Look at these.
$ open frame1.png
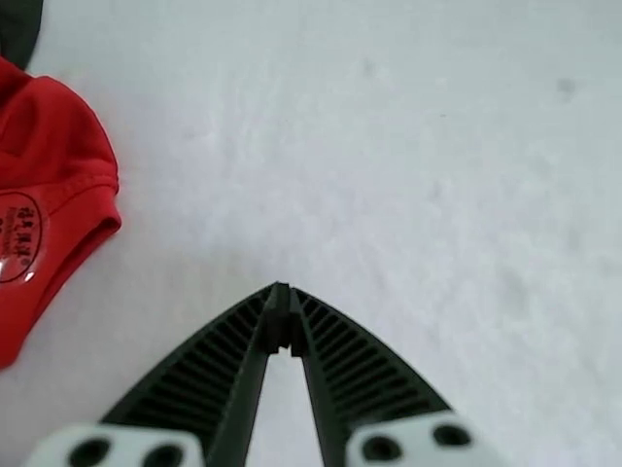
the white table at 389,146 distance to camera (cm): 17
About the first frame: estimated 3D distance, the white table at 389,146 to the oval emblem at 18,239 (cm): 14
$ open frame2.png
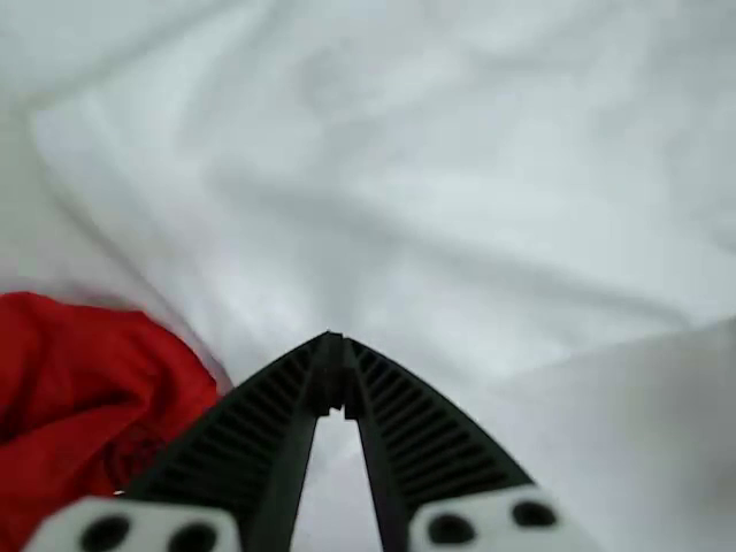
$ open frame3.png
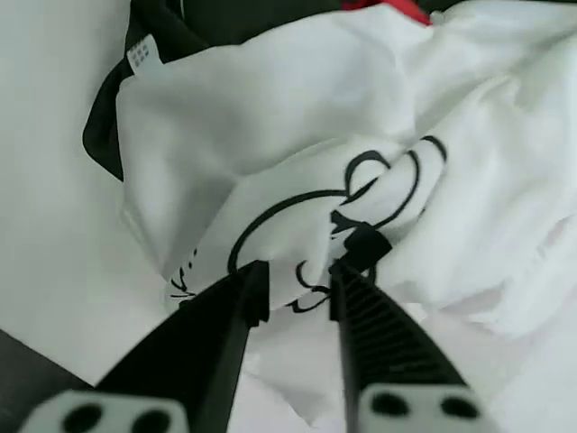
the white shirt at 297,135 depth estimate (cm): 15
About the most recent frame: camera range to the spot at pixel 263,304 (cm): 13
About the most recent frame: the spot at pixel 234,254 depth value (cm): 14
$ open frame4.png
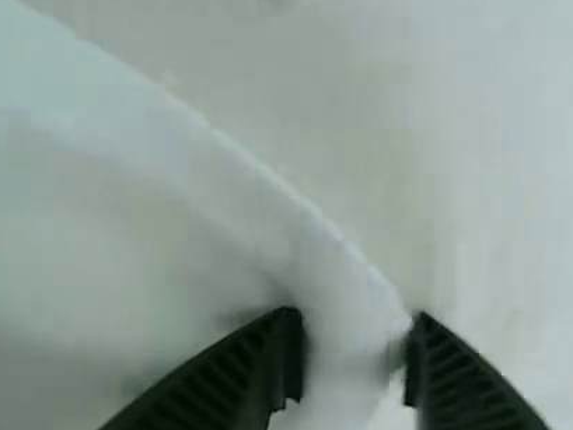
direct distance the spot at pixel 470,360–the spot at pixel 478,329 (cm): 1
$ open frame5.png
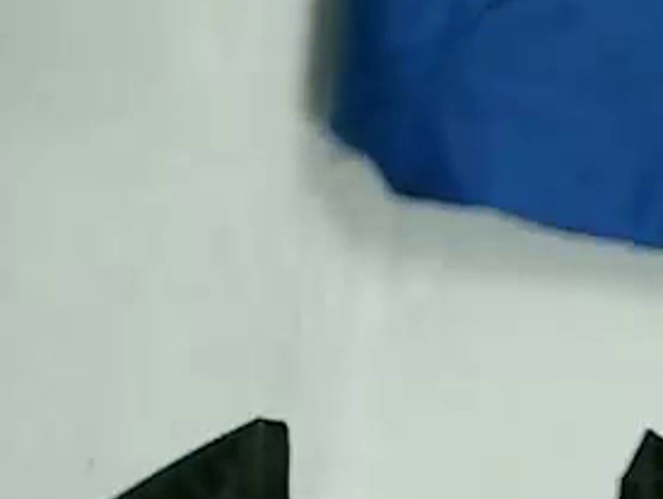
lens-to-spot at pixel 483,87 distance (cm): 24
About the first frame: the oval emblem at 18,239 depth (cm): 15
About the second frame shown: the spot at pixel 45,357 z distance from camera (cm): 16
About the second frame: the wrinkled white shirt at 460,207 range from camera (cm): 17
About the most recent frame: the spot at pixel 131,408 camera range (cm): 26
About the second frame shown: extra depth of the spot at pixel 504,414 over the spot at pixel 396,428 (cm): 11
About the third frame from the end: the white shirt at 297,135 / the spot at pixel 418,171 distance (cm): 4
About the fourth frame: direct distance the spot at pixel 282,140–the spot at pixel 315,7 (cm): 2
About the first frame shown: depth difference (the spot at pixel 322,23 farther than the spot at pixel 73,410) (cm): 4
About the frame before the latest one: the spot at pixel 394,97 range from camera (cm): 11
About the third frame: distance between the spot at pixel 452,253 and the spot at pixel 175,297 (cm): 11
